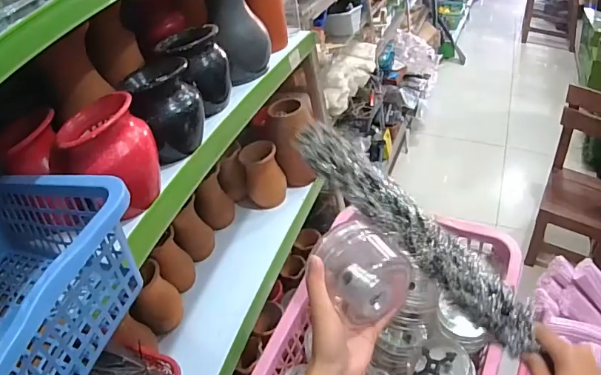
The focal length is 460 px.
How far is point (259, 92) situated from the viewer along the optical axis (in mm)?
932

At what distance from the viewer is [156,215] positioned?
26.70 inches

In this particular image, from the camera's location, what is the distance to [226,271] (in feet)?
3.616

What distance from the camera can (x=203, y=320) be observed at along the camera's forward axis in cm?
99.0

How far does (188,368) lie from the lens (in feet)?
2.916

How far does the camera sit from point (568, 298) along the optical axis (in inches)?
24.27

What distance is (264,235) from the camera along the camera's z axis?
46.74 inches

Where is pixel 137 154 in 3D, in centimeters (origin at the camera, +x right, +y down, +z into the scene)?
(-23.0, -5.3, 61.5)

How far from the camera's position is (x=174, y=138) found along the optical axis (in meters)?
0.723

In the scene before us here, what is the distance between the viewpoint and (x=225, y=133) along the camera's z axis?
82.8 cm

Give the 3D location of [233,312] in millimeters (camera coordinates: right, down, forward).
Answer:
(-157, 279, 994)

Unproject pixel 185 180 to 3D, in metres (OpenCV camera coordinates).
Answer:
(-0.190, -0.016, 0.736)
